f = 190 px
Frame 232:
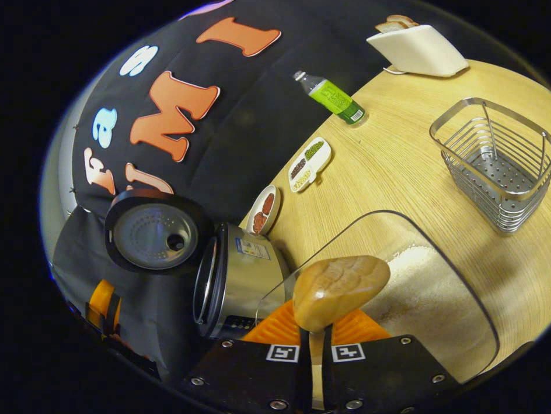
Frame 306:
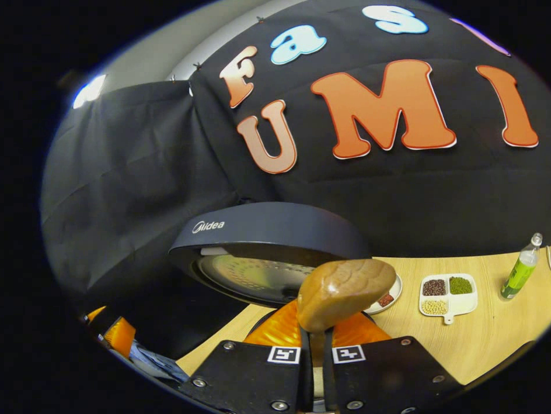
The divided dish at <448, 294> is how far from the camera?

253 mm

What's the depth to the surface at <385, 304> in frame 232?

158 mm

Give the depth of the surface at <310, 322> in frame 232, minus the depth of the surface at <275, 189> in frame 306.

-702 mm

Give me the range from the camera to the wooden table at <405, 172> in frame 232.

212 mm

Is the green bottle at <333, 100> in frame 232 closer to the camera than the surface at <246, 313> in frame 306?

yes

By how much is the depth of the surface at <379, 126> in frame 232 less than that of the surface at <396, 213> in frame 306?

185 mm

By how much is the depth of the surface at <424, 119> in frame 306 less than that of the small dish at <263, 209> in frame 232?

318 mm

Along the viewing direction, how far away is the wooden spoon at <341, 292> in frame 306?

66 mm

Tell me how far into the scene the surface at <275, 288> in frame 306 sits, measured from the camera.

225 mm

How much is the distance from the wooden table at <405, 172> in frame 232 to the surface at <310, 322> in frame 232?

247 mm

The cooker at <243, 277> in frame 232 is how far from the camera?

237 mm

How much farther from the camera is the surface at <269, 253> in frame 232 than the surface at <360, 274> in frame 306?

237 mm

